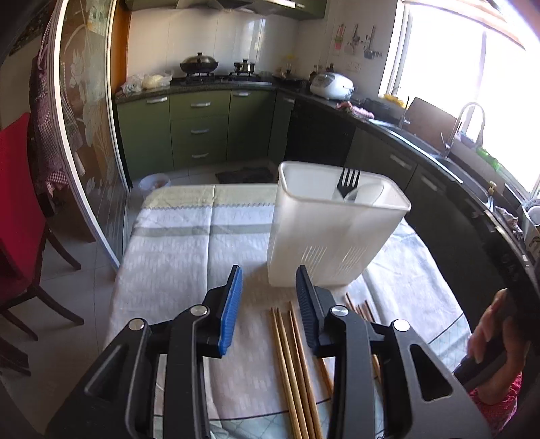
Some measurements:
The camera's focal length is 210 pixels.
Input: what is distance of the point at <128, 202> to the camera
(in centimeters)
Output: 133.2
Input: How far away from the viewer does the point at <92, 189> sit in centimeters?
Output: 67.7
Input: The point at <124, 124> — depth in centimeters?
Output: 111.0
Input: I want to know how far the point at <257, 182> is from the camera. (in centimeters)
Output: 173.4
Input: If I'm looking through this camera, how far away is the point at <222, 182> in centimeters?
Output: 168.6
